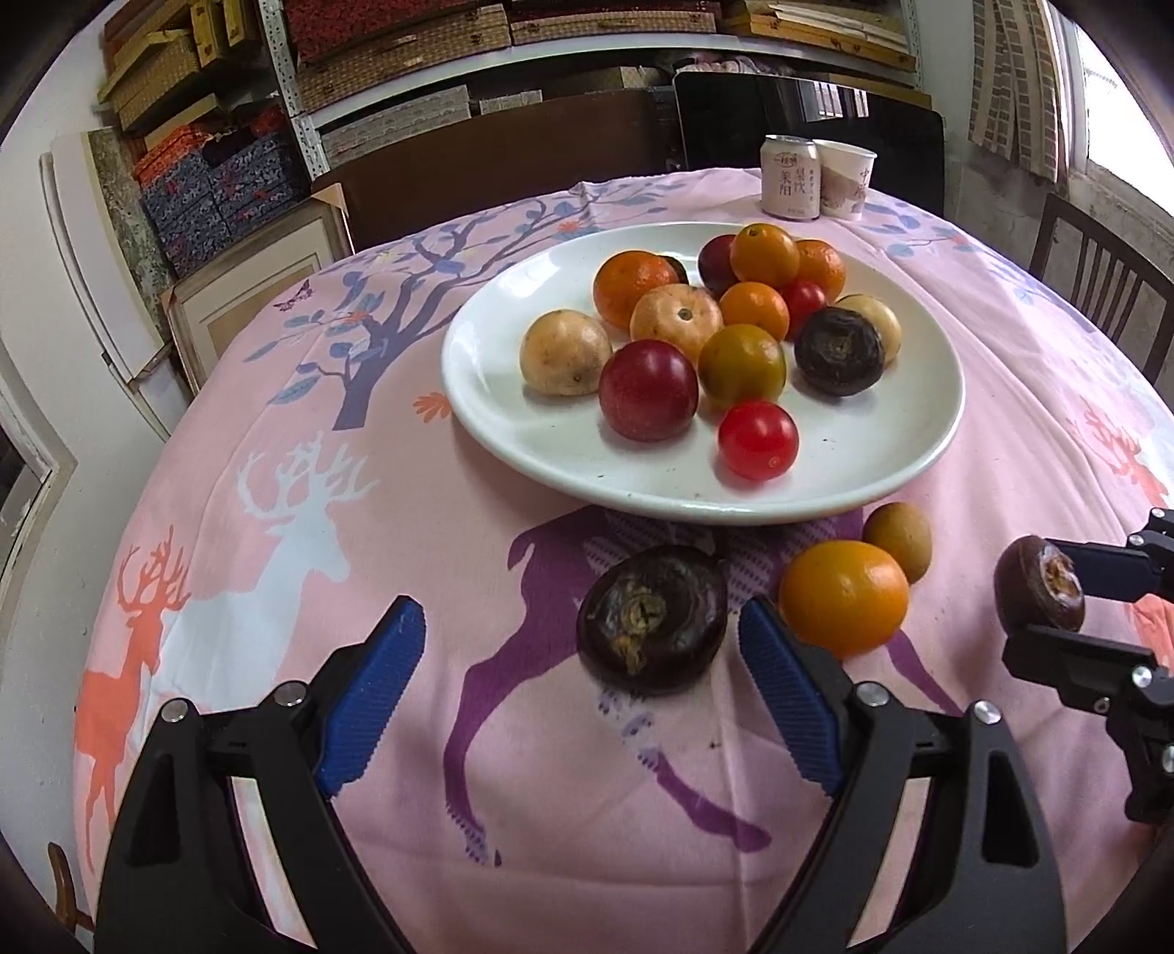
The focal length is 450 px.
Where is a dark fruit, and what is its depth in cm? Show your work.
Location: (650, 627)
Endpoints: (577, 620), (726, 620)
Apparent size = 726 - 577 = 149 px
Actual size: about 4.2 cm
Distance from the camera = focal length * actual size / apparent size = 450 * 4.2 / 149 = 12.7 cm
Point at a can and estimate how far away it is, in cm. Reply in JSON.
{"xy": [789, 157], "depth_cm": 32.1}
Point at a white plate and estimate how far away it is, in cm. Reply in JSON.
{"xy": [862, 445], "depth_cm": 15.9}
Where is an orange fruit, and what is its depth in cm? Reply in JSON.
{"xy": [841, 594], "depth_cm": 10.3}
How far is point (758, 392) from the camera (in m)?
0.160
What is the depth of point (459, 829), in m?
0.100
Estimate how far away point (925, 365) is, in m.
0.167
